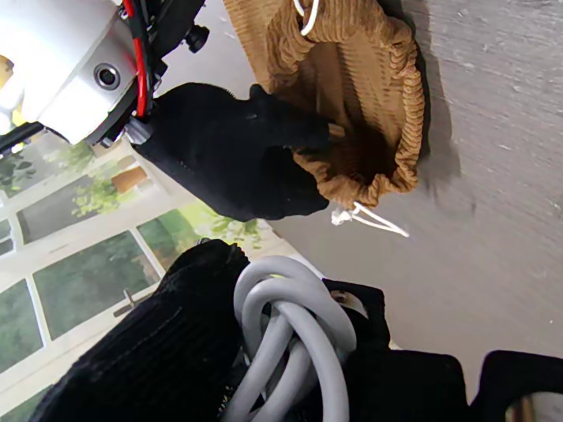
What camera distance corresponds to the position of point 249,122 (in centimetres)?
26.3

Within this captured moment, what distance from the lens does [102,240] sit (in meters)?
0.803

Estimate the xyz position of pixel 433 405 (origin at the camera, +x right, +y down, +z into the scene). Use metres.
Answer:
(0.023, 0.029, 0.062)

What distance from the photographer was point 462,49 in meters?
0.216

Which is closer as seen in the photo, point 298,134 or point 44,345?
point 298,134

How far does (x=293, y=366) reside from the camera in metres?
0.073

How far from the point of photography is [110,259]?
29.75 inches

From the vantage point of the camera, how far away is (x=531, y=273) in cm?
25.4

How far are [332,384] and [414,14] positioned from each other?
0.713 ft

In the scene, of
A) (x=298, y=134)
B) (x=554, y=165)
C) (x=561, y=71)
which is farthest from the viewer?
(x=298, y=134)

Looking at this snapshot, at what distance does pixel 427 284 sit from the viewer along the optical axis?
38.4cm

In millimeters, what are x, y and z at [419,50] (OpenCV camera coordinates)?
(75, -86, 241)

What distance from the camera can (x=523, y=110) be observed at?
0.202 m

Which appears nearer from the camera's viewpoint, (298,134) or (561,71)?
(561,71)

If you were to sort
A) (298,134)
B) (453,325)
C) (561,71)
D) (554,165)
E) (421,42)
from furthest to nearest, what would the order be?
1. (453,325)
2. (298,134)
3. (421,42)
4. (554,165)
5. (561,71)

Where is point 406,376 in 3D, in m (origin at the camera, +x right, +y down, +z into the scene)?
(0.020, 0.027, 0.067)

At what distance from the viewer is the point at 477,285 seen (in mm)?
314

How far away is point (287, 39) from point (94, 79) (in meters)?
0.107

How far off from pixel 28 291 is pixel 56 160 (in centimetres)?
42.4

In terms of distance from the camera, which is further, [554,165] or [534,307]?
[534,307]

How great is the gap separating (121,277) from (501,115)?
0.646m

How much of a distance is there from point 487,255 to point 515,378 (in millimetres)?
245

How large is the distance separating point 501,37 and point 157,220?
0.708 meters
